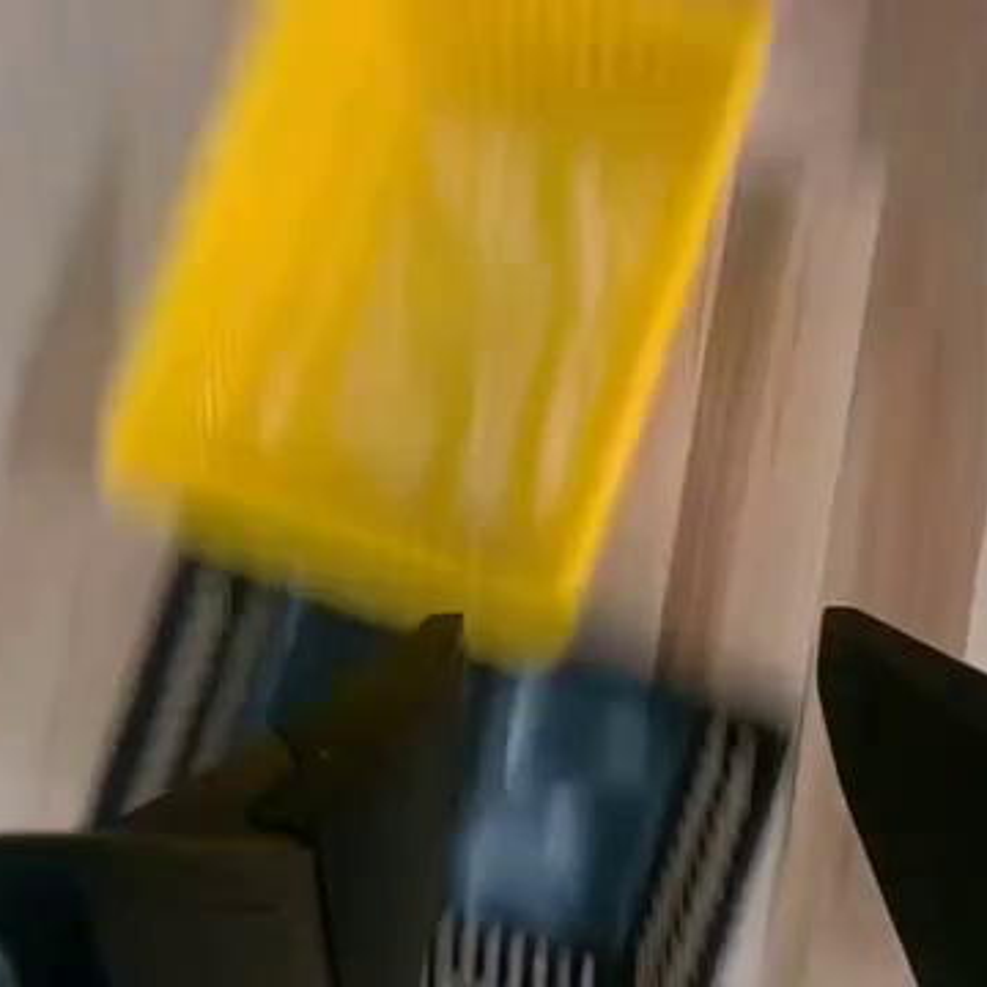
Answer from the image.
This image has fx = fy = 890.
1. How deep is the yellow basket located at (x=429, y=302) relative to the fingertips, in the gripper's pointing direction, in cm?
I'd say 17.4 cm.
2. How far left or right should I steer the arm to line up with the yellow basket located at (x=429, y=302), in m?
For the yellow basket located at (x=429, y=302): 0.052 m to the left.
